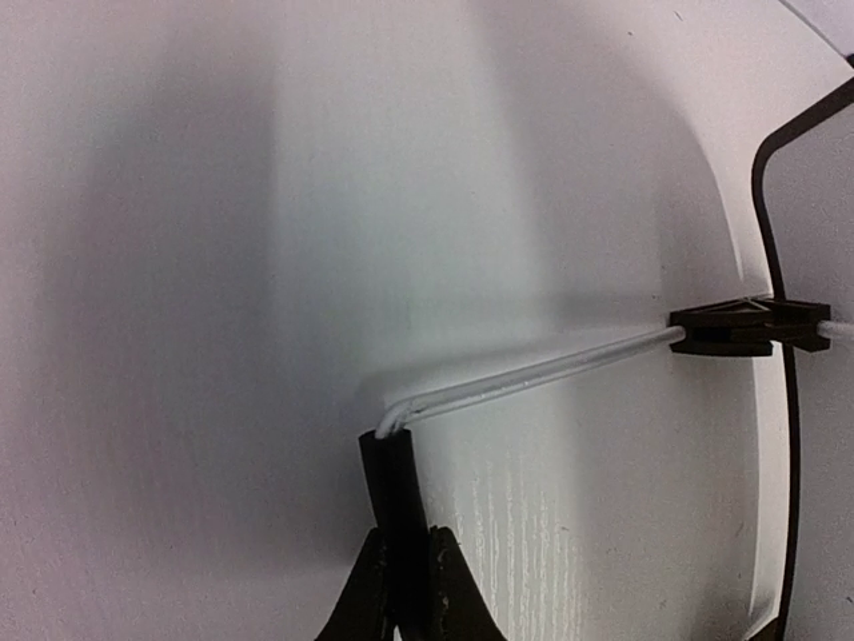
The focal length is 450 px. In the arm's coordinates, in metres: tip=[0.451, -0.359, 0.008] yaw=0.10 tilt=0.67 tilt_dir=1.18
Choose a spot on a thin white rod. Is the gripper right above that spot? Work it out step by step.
Thin white rod: pixel (533, 379)
Spot straight below the gripper: (417, 542)
Error right in the image ≈ 0.032 m
Error up in the image ≈ 0.037 m
Image right, in the arm's axes = (cos(yaw), sin(yaw)) = (cos(0.10), sin(0.10)) = (0.995, 0.100)
Image up, in the arm's axes = (-sin(yaw), cos(yaw)) = (-0.100, 0.995)
Move = error right * image right + error up * image up = 0.032 * (0.995, 0.100) + 0.037 * (-0.100, 0.995) = (0.028, 0.040) m
Target = tip + move = (0.451, -0.359) + (0.028, 0.040) = (0.479, -0.319) m
Distance to move = sqrt(0.028^2 + 0.040^2) = 0.049 m
Lined up (within 0.02 m)? 0.049 >= 0.02, so no
